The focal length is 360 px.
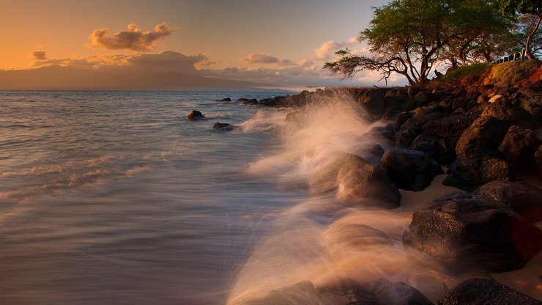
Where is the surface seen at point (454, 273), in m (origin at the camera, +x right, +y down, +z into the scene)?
(1.67, 1.10, 3.23)

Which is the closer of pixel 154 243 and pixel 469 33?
pixel 154 243

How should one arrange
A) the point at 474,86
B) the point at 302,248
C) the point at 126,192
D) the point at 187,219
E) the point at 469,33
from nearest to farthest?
1. the point at 302,248
2. the point at 187,219
3. the point at 126,192
4. the point at 474,86
5. the point at 469,33

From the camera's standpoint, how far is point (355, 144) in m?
9.62

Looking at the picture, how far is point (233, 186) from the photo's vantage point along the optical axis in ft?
23.9

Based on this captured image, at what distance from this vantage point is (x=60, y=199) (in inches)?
238

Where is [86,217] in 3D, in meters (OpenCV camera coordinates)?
(-2.72, 0.95, 5.22)

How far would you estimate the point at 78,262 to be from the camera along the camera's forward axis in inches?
151

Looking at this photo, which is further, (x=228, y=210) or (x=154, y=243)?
(x=228, y=210)

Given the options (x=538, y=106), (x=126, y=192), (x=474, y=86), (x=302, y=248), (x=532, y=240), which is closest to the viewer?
(x=532, y=240)

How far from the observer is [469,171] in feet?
18.4

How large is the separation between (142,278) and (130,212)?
222 cm

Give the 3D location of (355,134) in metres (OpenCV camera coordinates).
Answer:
(2.99, -0.63, 12.56)

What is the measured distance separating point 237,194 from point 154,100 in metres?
51.2

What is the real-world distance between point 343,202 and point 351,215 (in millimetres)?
541

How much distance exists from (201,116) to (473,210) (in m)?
22.3

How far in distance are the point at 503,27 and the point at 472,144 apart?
1081 inches

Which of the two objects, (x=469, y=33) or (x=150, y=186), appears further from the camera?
(x=469, y=33)

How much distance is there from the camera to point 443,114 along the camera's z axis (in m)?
11.2

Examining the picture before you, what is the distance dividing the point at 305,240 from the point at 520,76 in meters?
20.8

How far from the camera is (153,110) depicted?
3188 centimetres

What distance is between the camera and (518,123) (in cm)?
739

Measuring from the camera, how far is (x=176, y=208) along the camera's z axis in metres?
5.76
